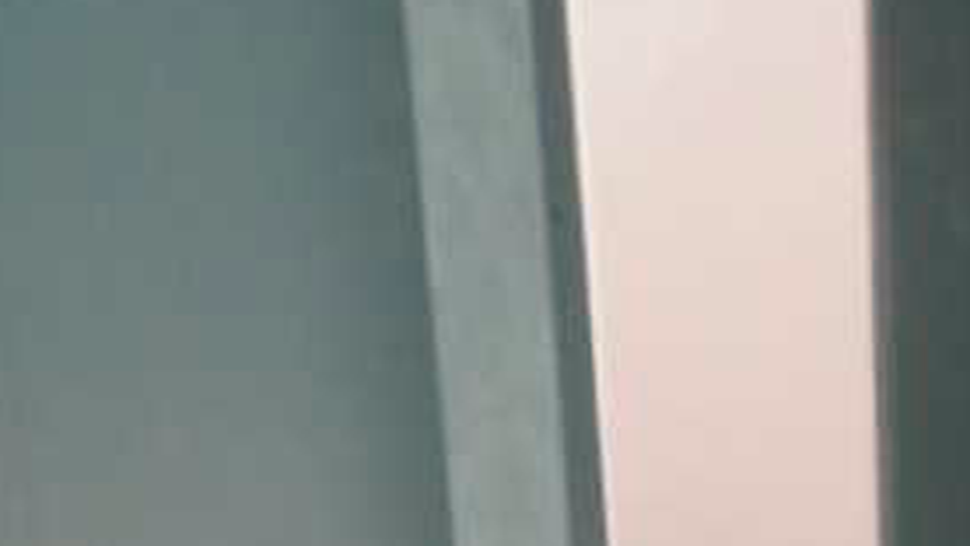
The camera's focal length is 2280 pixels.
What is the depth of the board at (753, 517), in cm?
11.7
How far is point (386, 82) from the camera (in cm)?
21.5
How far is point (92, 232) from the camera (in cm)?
22.1
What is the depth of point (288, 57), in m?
0.214
